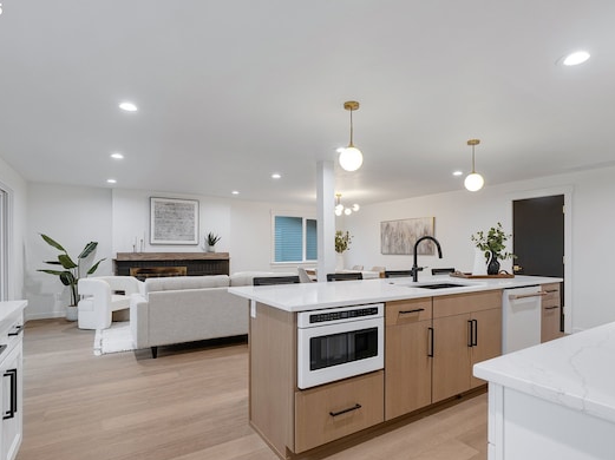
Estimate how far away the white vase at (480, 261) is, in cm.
365.6
